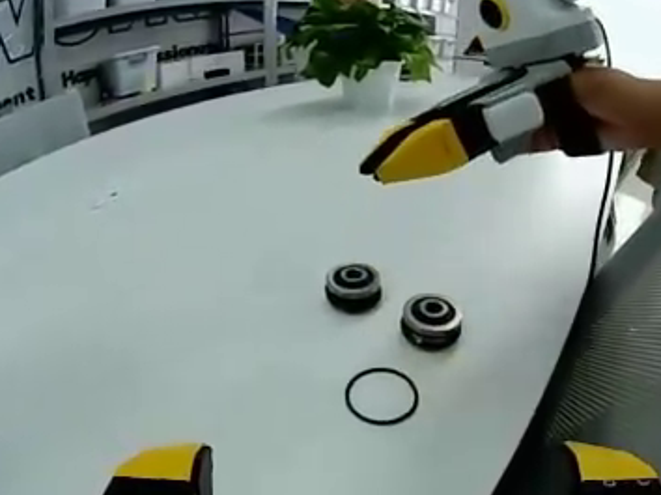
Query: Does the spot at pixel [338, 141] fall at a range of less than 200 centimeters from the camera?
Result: Yes
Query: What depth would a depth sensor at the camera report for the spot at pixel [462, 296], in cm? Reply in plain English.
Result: Approximately 30.3 centimeters.
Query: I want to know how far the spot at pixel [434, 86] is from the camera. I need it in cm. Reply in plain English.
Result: It's about 138.3 centimeters away.
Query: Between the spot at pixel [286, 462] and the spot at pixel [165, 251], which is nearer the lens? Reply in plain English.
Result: The spot at pixel [286, 462] is nearer.
